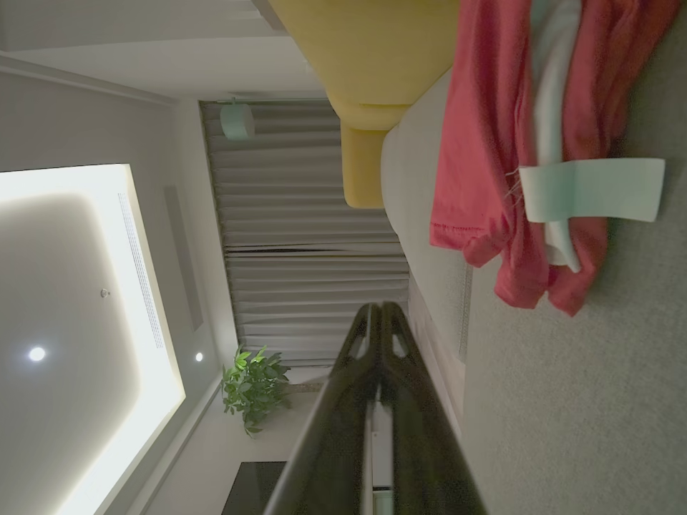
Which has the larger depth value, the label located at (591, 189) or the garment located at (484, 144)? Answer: garment
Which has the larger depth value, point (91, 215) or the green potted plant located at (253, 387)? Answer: green potted plant located at (253, 387)
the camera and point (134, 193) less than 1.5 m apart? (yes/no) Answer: No
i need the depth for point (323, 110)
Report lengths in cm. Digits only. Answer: 356.5
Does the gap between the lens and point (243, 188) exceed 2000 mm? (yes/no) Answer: Yes
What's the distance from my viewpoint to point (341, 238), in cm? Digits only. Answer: 389.7
